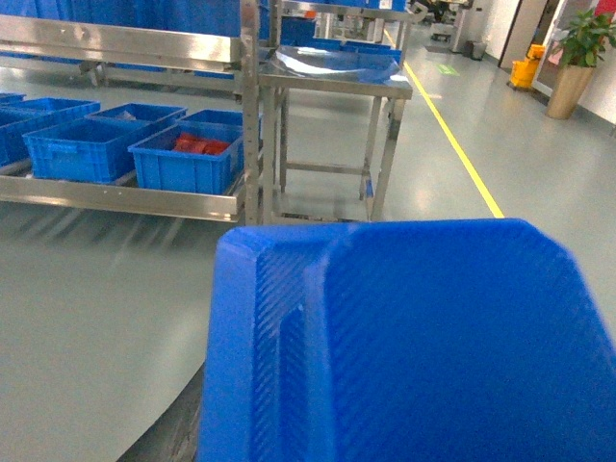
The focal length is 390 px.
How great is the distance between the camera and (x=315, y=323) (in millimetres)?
67

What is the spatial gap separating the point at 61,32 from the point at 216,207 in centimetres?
70.1

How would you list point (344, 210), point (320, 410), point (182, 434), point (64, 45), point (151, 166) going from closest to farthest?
point (320, 410) → point (182, 434) → point (64, 45) → point (151, 166) → point (344, 210)

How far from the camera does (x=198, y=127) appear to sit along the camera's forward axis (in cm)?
180.4

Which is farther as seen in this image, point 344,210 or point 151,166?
point 344,210

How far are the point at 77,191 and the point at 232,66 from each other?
0.768 meters

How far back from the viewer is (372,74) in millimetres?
1501

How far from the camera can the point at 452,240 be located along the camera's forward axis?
0.074m

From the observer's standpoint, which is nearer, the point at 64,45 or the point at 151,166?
the point at 64,45

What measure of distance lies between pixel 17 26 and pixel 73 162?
46.9 centimetres

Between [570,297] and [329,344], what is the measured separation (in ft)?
0.157

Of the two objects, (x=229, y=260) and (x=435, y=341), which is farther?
(x=229, y=260)

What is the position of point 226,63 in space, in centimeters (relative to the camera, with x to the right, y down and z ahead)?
(-27.3, -54.0, 117.5)

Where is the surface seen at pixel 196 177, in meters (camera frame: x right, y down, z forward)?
(-0.445, -0.235, 1.445)

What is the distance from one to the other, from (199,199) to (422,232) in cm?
147.2

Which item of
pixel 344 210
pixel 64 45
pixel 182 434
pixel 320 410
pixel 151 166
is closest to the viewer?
pixel 320 410

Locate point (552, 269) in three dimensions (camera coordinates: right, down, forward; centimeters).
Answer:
(4.6, 0.5, 7.5)

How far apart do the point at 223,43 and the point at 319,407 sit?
1.271 metres

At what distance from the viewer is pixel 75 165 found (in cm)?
147.2

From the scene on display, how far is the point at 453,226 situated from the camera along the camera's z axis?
0.075 meters

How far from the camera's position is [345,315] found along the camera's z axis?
6.6 centimetres

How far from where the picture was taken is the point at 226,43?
114.3cm

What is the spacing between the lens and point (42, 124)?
1747 mm
